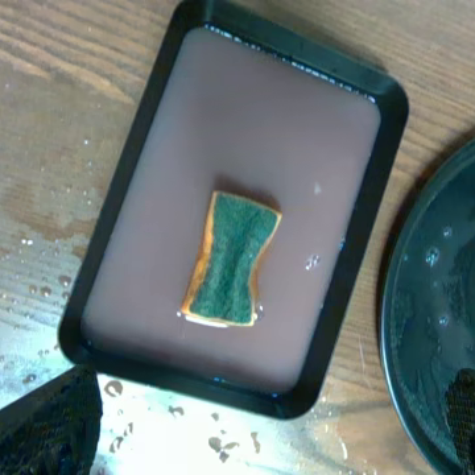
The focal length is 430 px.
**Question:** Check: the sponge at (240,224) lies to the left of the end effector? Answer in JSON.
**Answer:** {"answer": true}

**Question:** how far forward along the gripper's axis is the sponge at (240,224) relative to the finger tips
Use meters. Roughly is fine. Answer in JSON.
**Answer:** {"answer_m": 0.22}

